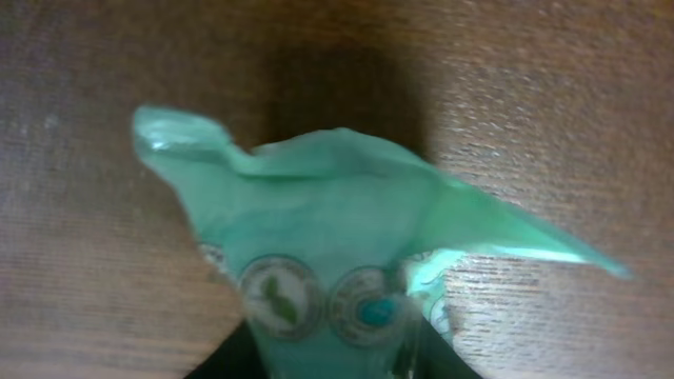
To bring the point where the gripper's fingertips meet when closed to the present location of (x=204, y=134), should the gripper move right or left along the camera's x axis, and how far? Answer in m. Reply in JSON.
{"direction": "left", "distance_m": 0.033}

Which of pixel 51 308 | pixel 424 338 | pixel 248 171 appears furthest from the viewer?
pixel 51 308

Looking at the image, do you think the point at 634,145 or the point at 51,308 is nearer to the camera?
the point at 634,145

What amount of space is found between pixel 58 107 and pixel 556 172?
0.133 m

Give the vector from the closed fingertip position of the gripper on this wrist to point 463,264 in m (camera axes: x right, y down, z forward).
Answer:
(0.041, -0.011, 0.012)

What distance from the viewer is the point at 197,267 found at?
0.351 ft

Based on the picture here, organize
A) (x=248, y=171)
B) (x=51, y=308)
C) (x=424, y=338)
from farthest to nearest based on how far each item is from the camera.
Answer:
(x=51, y=308), (x=248, y=171), (x=424, y=338)

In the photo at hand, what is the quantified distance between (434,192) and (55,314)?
0.130 meters

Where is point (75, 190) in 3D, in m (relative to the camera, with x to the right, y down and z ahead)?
(-0.073, 0.001, 0.095)

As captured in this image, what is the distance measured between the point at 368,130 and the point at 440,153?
0.021 m

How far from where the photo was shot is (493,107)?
8.7 cm

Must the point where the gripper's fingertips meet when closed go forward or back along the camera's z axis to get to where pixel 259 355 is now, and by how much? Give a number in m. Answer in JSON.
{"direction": "back", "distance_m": 0.027}

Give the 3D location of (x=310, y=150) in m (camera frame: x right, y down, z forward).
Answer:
(-0.006, -0.010, 0.089)

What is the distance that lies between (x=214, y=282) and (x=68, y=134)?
0.058 meters

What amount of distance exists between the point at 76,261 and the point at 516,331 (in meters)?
0.148

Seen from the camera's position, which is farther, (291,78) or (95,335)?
(95,335)

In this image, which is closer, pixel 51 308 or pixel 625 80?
pixel 625 80

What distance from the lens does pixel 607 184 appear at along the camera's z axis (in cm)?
9.7

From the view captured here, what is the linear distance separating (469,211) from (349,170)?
37 millimetres

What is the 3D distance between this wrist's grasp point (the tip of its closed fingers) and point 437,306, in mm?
39

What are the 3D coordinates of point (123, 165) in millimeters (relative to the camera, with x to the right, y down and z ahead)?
(-57, -6, 92)

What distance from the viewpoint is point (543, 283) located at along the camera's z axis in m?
0.111

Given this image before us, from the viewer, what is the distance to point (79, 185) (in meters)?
0.095

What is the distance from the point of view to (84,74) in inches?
3.25

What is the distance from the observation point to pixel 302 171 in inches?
3.56

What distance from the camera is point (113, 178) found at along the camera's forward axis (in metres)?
0.094

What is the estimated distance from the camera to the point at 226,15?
77mm
